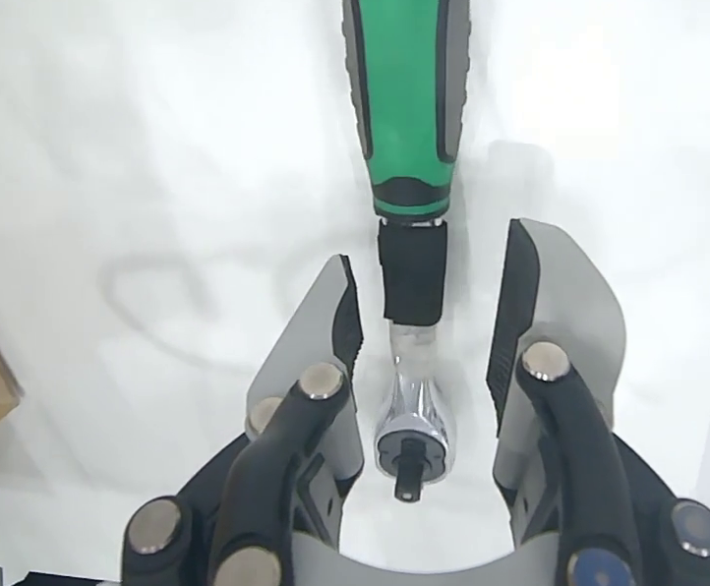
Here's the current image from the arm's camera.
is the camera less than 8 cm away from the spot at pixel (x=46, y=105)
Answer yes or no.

No

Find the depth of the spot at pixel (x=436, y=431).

That's 0.172 m.

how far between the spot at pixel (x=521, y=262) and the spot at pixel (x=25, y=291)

~0.201 m

